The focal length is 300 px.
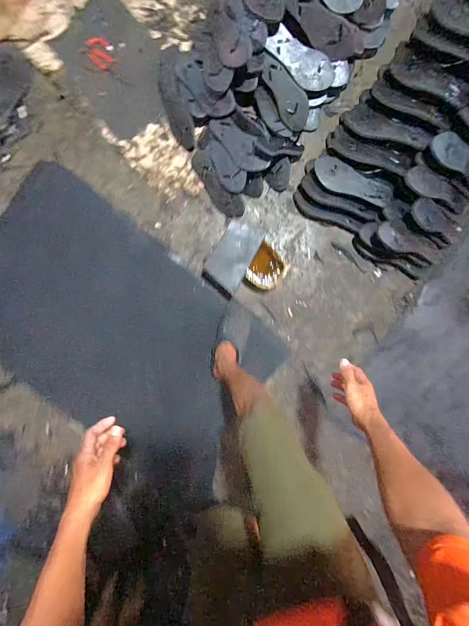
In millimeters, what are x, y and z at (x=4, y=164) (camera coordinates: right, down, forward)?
(-773, -500, 1023)

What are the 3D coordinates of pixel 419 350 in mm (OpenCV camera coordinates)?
(641, 129, 1051)

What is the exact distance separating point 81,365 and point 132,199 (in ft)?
2.162

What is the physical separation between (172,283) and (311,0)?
86.4 centimetres

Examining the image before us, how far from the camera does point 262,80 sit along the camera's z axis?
2.867 feet

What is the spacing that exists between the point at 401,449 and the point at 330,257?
0.677 m

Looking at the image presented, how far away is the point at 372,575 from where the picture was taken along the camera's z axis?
0.447 m

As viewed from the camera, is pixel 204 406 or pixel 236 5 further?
pixel 204 406

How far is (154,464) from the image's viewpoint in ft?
3.720

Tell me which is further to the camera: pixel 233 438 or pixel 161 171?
pixel 233 438

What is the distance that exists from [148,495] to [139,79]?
1.407m

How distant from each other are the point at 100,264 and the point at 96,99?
1.745ft

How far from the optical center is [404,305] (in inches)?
40.47

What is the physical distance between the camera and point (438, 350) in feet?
3.402

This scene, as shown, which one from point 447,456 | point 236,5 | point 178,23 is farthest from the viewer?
point 447,456

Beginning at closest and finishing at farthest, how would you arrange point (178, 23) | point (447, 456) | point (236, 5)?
point (236, 5), point (178, 23), point (447, 456)

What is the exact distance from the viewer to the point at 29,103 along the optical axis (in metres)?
1.004

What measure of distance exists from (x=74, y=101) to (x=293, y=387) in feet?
3.939

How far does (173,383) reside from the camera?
1.170 metres

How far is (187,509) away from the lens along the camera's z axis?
1.056 metres

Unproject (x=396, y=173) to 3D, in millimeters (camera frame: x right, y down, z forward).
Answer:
(479, -413, 898)

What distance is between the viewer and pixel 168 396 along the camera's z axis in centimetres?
117.3
